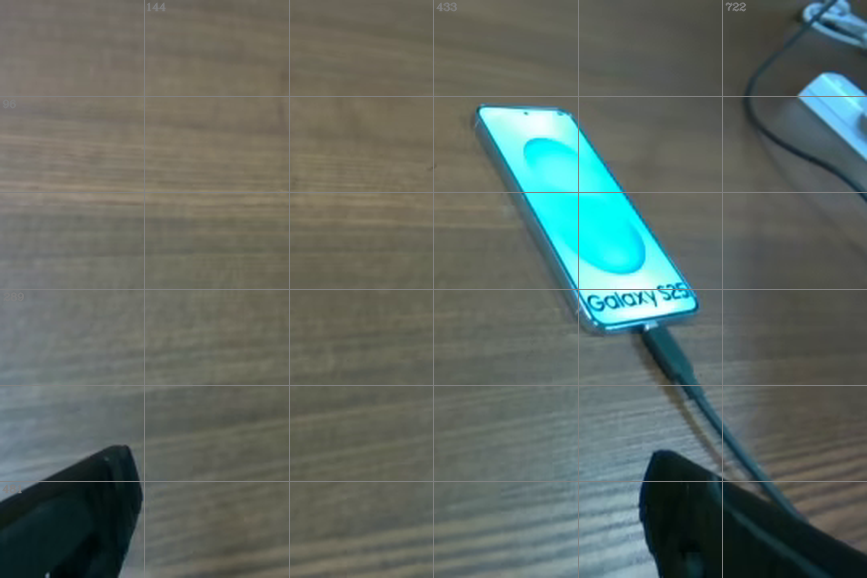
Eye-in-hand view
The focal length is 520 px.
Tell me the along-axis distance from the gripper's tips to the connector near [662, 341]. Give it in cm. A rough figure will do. about 13 cm
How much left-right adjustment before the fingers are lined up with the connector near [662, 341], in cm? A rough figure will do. 12 cm right
